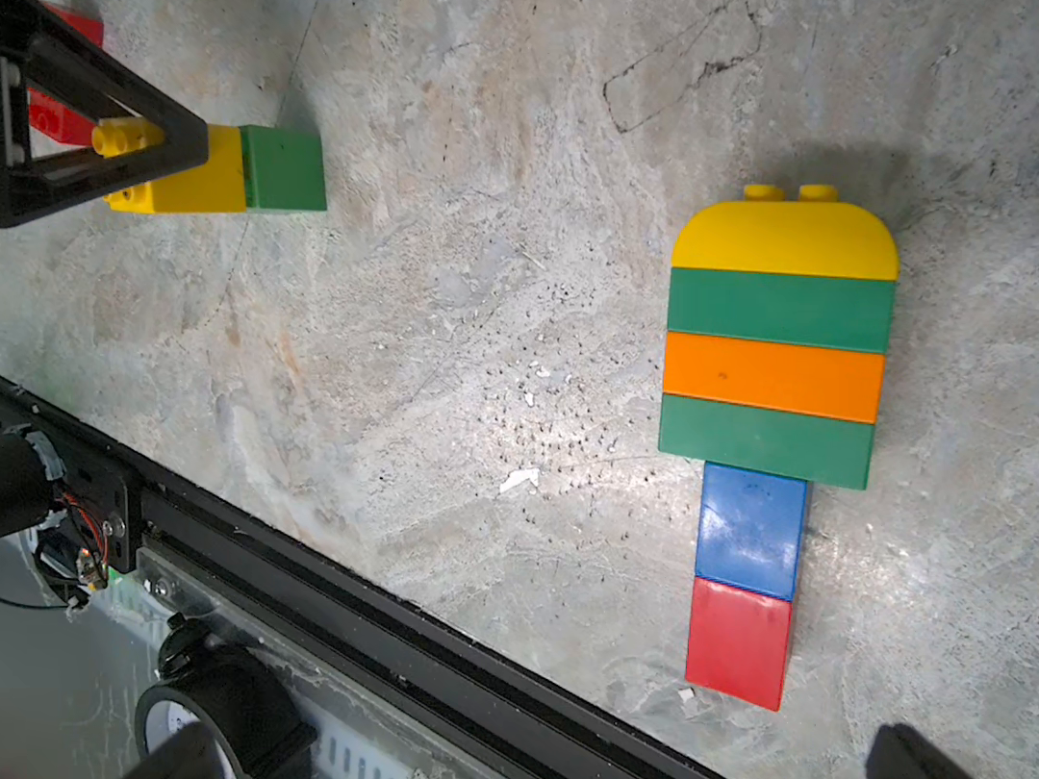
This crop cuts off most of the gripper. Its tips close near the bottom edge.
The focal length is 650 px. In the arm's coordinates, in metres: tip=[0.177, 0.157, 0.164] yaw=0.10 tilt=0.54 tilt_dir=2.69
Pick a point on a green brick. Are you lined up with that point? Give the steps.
Green brick: pixel (734, 304)
Spot straight below the gripper: (727, 492)
Offset right in the picture ≈ -0.001 m
Offset up in the picture ≈ 0.056 m
Picture right, in the arm's axes = (cos(yaw), sin(yaw)) = (cos(0.10), sin(0.10)) = (0.995, 0.100)
Picture up, in the arm's axes = (-sin(yaw), cos(yaw)) = (-0.100, 0.995)
Move = offset right · picture right + offset up · picture up = -0.001 · (0.995, 0.100) + 0.056 · (-0.100, 0.995) = (-0.007, 0.056) m
Target = tip + move = (0.177, 0.157) + (-0.007, 0.056) = (0.170, 0.213) m
Distance to move = √((-0.007)² + 0.056²) = 0.056 m
Lined up (within 0.02 m)? 0.056 ≥ 0.02, so no
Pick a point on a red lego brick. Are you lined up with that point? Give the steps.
Red lego brick: pixel (734, 637)
Spot straight below the gripper: (727, 492)
Offset right in the picture ≈ 0.004 m
Offset up in the picture ≈ -0.047 m
Picture right, in the arm's axes = (cos(yaw), sin(yaw)) = (cos(0.10), sin(0.10)) = (0.995, 0.100)
Picture up, in the arm's axes = (-sin(yaw), cos(yaw)) = (-0.100, 0.995)
Move = offset right · picture right + offset up · picture up = 0.004 · (0.995, 0.100) + (-0.047) · (-0.100, 0.995) = (0.009, -0.046) m
Target = tip + move = (0.177, 0.157) + (0.009, -0.046) = (0.186, 0.111) m
Distance to move = √(0.009² + (-0.046)²) = 0.047 m
Lined up (within 0.02 m)? 0.047 ≥ 0.02, so no
